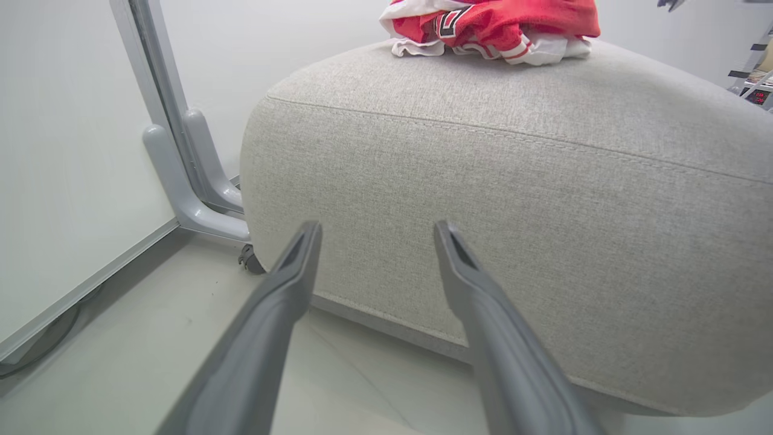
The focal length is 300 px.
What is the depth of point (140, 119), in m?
0.42
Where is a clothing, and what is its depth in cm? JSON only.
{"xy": [501, 21], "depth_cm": 24.9}
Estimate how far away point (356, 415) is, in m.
0.35
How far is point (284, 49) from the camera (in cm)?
68.3
